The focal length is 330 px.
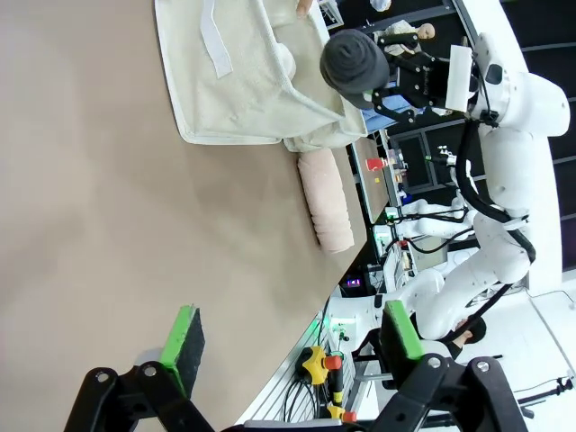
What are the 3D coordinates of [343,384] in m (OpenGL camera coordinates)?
(0.179, -0.524, -0.948)

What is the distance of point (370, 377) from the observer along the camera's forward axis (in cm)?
118.2

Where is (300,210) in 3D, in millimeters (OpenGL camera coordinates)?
(25, 21, -632)

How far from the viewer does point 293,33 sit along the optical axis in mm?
534

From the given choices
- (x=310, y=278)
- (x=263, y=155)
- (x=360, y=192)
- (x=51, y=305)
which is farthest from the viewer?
(x=360, y=192)

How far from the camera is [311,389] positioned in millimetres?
808

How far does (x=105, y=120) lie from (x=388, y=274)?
2116mm

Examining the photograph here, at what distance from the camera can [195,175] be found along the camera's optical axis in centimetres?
36.0

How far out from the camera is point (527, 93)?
0.344m

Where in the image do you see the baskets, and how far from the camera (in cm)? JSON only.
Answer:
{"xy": [244, 100], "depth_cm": 31.7}

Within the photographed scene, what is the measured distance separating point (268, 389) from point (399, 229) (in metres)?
1.679

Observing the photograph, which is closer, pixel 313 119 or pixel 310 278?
pixel 313 119

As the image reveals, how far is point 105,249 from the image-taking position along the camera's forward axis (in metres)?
0.234

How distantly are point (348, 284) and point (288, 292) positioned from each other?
240.4 centimetres

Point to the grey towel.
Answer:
(355, 61)

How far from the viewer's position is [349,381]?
111.2 cm

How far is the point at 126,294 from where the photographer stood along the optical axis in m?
0.244

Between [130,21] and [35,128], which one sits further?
[130,21]

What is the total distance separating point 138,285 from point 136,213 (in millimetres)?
64
